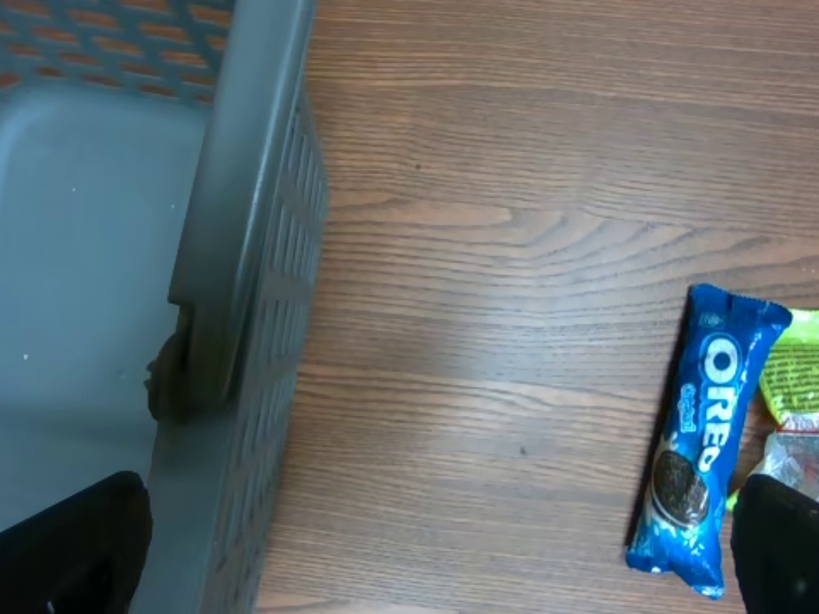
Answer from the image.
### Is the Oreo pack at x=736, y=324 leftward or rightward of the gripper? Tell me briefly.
Compared with the jaws, the Oreo pack at x=736, y=324 is off to the right.

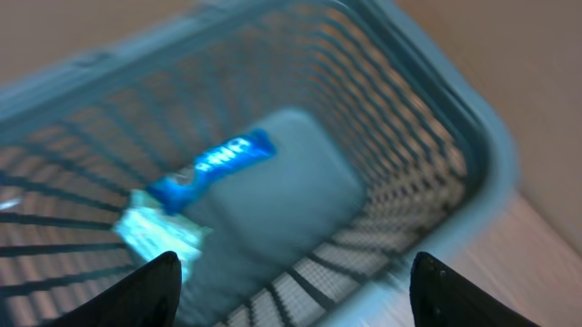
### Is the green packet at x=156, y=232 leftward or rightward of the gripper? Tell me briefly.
Compared with the jaws, the green packet at x=156, y=232 is off to the left.

